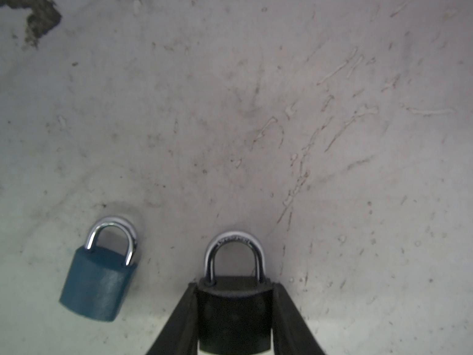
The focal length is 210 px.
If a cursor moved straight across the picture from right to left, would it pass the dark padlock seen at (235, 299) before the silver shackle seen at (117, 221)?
Yes.

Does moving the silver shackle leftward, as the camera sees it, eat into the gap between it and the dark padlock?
No.

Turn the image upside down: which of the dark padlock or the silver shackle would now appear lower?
The silver shackle.

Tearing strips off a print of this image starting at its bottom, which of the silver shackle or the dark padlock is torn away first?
The dark padlock.

